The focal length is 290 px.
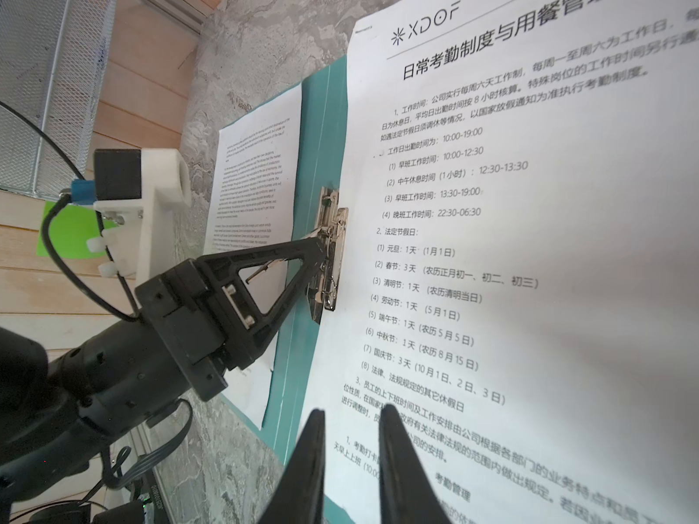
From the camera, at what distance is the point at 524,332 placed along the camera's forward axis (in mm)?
126

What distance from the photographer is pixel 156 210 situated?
17.5cm

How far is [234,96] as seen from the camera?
1.311 feet

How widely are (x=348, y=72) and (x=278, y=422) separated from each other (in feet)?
0.88

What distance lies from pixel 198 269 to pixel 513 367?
0.16 metres

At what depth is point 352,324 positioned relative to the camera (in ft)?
0.63

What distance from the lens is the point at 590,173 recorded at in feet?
0.38

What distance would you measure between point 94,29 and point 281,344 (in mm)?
545

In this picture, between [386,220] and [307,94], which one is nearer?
[386,220]

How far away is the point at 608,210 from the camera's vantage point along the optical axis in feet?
0.37

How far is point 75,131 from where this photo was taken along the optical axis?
1.436 feet

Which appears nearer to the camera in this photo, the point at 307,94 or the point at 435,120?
the point at 435,120

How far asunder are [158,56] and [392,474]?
77.7 centimetres

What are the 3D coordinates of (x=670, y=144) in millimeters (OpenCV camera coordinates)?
(111, -38, 103)

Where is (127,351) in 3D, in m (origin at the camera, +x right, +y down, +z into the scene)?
(-0.120, 0.045, 0.158)

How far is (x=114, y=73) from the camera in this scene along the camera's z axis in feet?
1.76

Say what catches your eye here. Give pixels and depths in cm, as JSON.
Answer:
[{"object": "metal clip", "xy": [332, 253], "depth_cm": 21.3}, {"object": "Chinese-text sheet", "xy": [536, 227], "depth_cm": 12.7}]

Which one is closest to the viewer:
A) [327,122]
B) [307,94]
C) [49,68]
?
[327,122]
